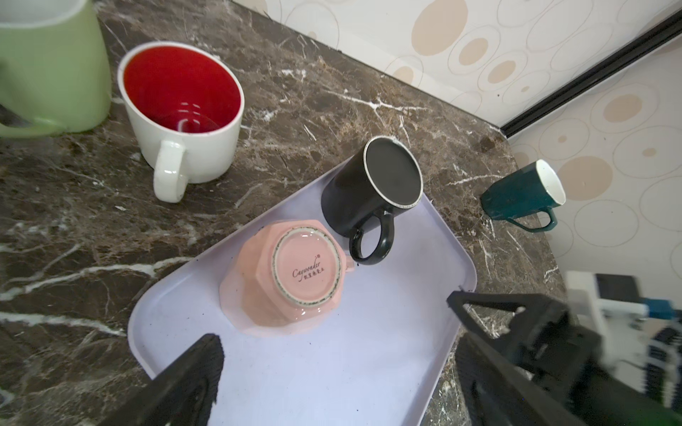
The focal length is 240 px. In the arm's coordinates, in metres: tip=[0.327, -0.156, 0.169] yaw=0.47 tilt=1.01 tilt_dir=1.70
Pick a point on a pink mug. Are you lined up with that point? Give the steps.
Pink mug: at (282, 283)
Going straight down, the gripper lands at: (253, 344)
Gap right in the picture: about -0.011 m (measured in the arm's xy plane; from this camera angle, the point appears right of the landing spot)
Gap up in the picture: about 0.031 m
Picture right, in the arm's axes = (cos(yaw), sin(yaw)) = (cos(0.47), sin(0.47)) = (0.892, 0.453)
Picture up, in the arm's axes = (-sin(yaw), cos(yaw)) = (-0.453, 0.892)
Move = gap right * picture right + gap up * picture up = -0.011 * (0.892, 0.453) + 0.031 * (-0.453, 0.892) = (-0.024, 0.023) m
New position = tip + move = (0.327, -0.156) + (-0.024, 0.023) = (0.303, -0.133) m
Distance to move = sqrt((-0.024)^2 + 0.023^2) = 0.033 m
Lined up (within 0.02 m)? 0.033 >= 0.02, so no
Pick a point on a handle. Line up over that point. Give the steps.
Handle: at (375, 258)
Going straight down, the gripper lands at: (253, 344)
Gap right in the picture: about 0.096 m
Gap up in the picture: about 0.072 m
Picture right, in the arm's axes = (cos(yaw), sin(yaw)) = (cos(0.47), sin(0.47)) = (0.892, 0.453)
Picture up, in the arm's axes = (-sin(yaw), cos(yaw)) = (-0.453, 0.892)
Move = gap right * picture right + gap up * picture up = 0.096 * (0.892, 0.453) + 0.072 * (-0.453, 0.892) = (0.053, 0.108) m
New position = tip + move = (0.327, -0.156) + (0.053, 0.108) = (0.380, -0.048) m
Distance to move = sqrt(0.053^2 + 0.108^2) = 0.120 m
Lined up already (within 0.02 m)? 0.120 >= 0.02, so no
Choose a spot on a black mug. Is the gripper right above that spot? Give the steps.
Black mug: at (375, 187)
Going straight down, the gripper lands at: (253, 344)
Gap right in the picture: about 0.073 m
Gap up in the picture: about 0.123 m
Picture right, in the arm's axes = (cos(yaw), sin(yaw)) = (cos(0.47), sin(0.47)) = (0.892, 0.453)
Picture up, in the arm's axes = (-sin(yaw), cos(yaw)) = (-0.453, 0.892)
Move = gap right * picture right + gap up * picture up = 0.073 * (0.892, 0.453) + 0.123 * (-0.453, 0.892) = (0.009, 0.143) m
New position = tip + move = (0.327, -0.156) + (0.009, 0.143) = (0.336, -0.013) m
Distance to move = sqrt(0.009^2 + 0.143^2) = 0.143 m
Lined up (within 0.02 m)? 0.143 >= 0.02, so no
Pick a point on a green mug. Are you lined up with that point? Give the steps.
Green mug: at (55, 74)
Going straight down, the gripper lands at: (253, 344)
Gap right in the picture: about -0.164 m
Gap up in the picture: about 0.152 m
Picture right, in the arm's axes = (cos(yaw), sin(yaw)) = (cos(0.47), sin(0.47)) = (0.892, 0.453)
Picture up, in the arm's axes = (-sin(yaw), cos(yaw)) = (-0.453, 0.892)
Move = gap right * picture right + gap up * picture up = -0.164 * (0.892, 0.453) + 0.152 * (-0.453, 0.892) = (-0.215, 0.061) m
New position = tip + move = (0.327, -0.156) + (-0.215, 0.061) = (0.112, -0.095) m
Distance to move = sqrt((-0.215)^2 + 0.061^2) = 0.223 m
Lined up (within 0.02 m)? 0.223 >= 0.02, so no
